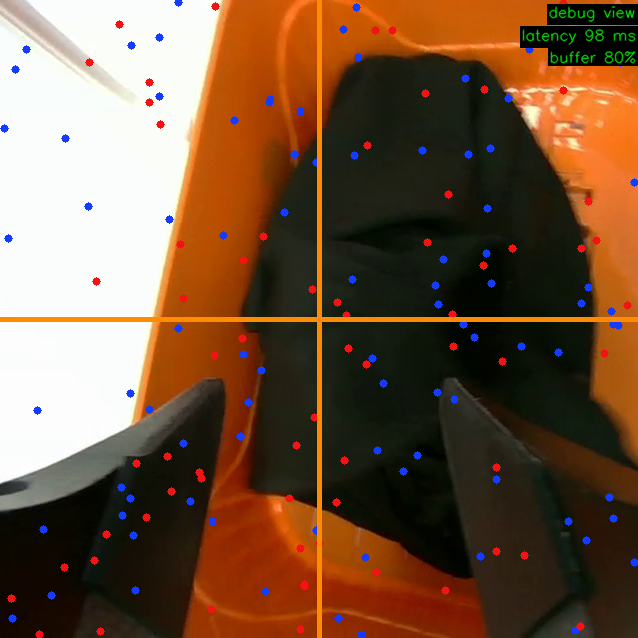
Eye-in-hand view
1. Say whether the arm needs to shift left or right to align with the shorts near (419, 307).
Right
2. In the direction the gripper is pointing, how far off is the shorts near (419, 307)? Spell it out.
Eight centimetres
